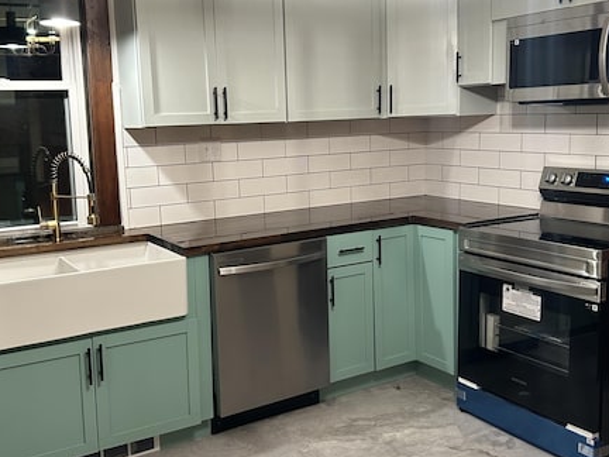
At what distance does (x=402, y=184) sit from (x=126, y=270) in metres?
2.06

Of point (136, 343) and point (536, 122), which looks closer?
point (136, 343)

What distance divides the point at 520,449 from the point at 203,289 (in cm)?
148

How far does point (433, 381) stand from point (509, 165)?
121 centimetres

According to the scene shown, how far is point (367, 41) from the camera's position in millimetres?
3658

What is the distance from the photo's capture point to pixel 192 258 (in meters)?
2.93

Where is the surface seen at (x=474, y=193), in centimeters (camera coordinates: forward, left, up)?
(400, -96, 20)

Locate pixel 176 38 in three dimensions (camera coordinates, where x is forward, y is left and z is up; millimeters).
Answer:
(3099, 569, 845)

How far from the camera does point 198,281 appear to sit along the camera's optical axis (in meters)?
2.95

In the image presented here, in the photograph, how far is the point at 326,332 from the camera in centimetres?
333

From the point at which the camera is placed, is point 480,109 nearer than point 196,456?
No

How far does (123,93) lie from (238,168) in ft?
2.37

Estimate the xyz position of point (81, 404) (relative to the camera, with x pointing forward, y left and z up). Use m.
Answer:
(2.71, 0.86, -0.68)

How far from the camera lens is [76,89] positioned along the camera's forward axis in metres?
3.21

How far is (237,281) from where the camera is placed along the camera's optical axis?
301 centimetres

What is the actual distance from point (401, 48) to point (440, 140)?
0.72m

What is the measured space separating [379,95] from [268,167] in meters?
0.71

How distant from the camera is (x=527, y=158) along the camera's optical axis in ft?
12.0

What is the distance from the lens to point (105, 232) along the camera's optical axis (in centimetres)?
322

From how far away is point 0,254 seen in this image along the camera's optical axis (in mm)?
2829
